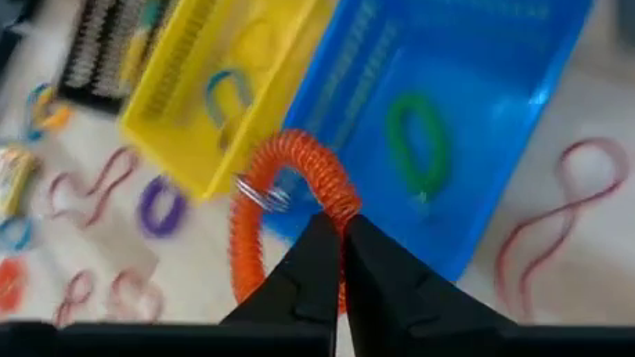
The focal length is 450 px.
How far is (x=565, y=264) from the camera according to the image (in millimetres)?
216

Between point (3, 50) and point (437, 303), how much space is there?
2.191 ft

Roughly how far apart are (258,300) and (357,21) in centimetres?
20.8

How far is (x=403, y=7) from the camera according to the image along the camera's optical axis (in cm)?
25.2

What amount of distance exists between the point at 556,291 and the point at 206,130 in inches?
9.88

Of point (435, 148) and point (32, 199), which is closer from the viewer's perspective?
point (435, 148)

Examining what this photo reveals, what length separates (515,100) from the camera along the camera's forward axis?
23.5 centimetres

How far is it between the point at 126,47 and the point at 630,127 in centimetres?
39.3

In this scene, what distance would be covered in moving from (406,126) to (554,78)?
9.5cm

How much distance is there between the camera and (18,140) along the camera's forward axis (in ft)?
1.684

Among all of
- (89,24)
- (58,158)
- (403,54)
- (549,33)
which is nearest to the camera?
(549,33)

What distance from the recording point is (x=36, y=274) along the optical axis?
1.454ft

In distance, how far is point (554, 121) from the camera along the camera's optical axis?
22.7cm

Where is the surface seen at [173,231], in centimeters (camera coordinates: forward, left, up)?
(35.2, 11.4, -4.2)

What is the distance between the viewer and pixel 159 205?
364 mm

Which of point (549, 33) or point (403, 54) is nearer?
point (549, 33)

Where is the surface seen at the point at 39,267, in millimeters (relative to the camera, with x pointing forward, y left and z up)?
(444, 282, -90)

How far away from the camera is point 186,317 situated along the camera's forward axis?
13.06 inches

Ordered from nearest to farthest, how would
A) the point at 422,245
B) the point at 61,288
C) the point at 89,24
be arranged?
1. the point at 422,245
2. the point at 89,24
3. the point at 61,288

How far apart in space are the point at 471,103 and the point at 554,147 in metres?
0.047

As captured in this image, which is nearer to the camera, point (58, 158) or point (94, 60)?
point (94, 60)

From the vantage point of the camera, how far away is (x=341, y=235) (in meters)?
0.094

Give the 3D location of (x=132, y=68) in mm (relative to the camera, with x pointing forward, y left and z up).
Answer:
(400, 171, 101)
